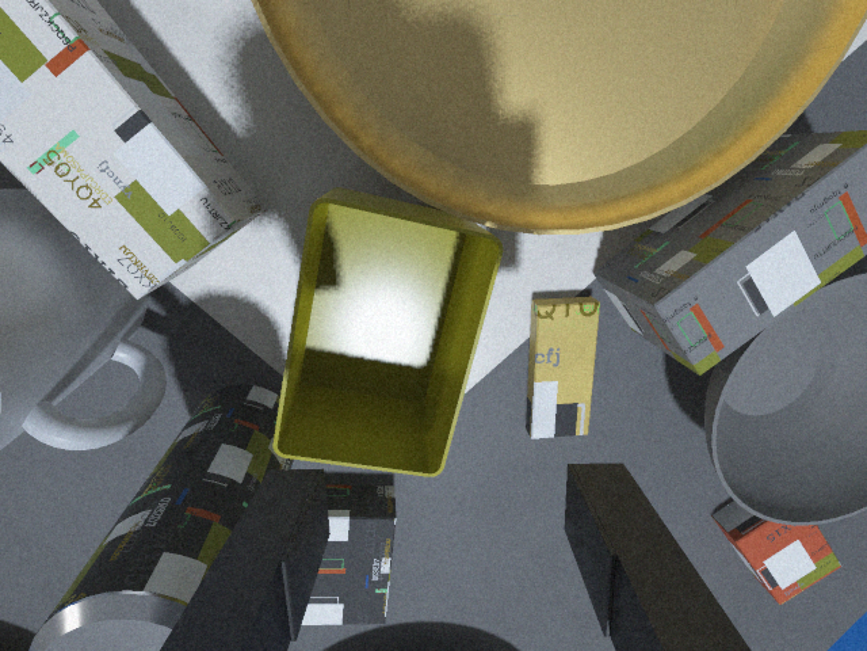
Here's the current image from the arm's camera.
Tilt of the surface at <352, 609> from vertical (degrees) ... 90
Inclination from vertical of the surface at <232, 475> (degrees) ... 0
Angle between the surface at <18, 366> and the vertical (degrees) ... 0
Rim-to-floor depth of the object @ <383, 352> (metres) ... 0.063
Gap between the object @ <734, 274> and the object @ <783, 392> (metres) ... 0.004
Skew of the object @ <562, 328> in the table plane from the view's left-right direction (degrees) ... 89
